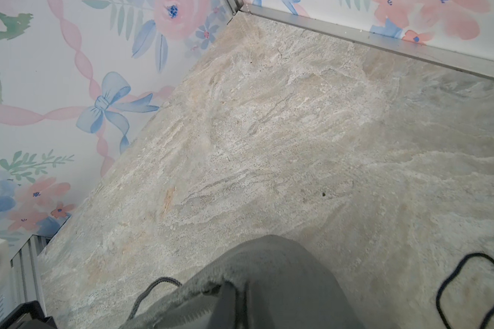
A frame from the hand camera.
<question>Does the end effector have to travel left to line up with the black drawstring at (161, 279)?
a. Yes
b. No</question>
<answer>a. Yes</answer>
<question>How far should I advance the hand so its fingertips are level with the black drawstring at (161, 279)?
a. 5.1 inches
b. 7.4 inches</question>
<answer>b. 7.4 inches</answer>
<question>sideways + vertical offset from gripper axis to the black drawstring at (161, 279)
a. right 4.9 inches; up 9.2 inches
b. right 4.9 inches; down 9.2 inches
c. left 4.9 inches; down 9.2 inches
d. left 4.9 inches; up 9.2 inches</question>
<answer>c. left 4.9 inches; down 9.2 inches</answer>
